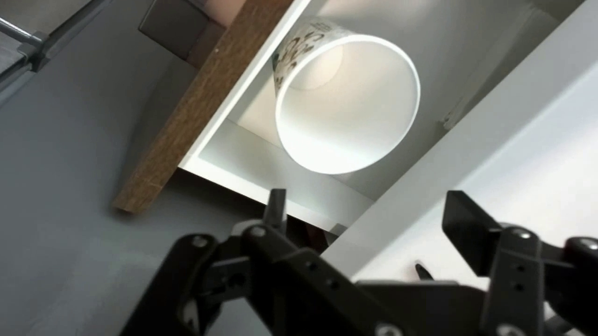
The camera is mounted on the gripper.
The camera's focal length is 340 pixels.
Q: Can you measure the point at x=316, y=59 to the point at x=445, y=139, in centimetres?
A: approximately 12.7 centimetres
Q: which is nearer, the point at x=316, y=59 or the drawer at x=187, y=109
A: the drawer at x=187, y=109
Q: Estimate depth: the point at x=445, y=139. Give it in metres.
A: approximately 0.237 metres
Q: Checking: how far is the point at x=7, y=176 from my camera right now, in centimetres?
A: approximately 20.5 centimetres
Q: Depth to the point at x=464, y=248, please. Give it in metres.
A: approximately 0.142 metres
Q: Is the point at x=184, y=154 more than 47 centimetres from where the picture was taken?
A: no
